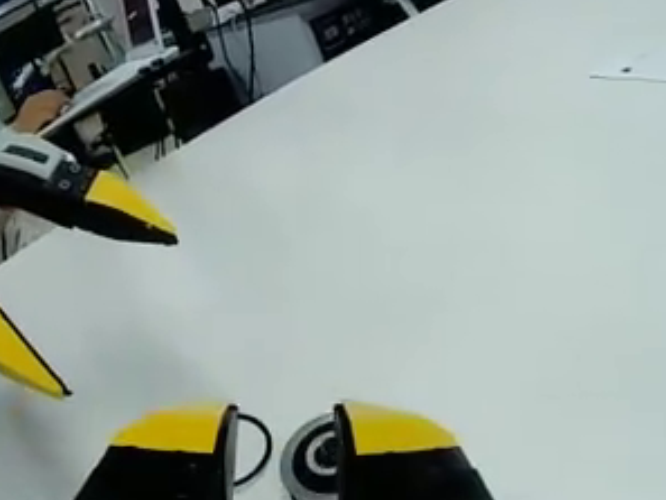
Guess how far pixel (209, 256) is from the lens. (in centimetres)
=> 34.0 cm
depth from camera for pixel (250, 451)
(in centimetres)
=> 19.1 cm
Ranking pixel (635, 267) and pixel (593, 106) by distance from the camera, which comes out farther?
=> pixel (593, 106)
